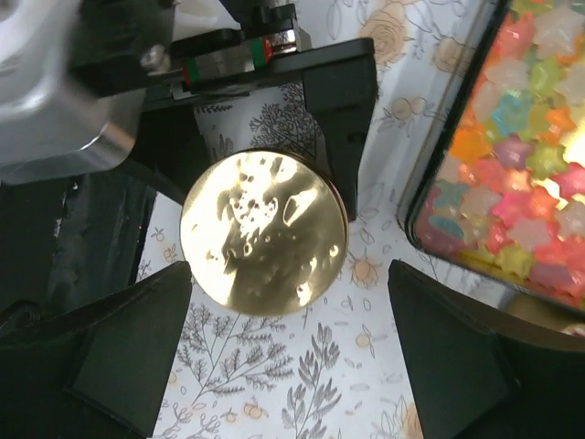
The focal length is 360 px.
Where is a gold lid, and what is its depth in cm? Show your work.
Position in the image: (265, 219)
Edges: (180, 232), (347, 232)
Apparent size = 347 − 180 = 167 px
True size ≈ 8.2 cm
Distance from the camera = focal length × true size / apparent size = 360 × 8.2 / 167 = 17.7 cm
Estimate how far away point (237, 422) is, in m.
0.269
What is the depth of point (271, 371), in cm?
25.7
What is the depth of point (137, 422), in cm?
9.9
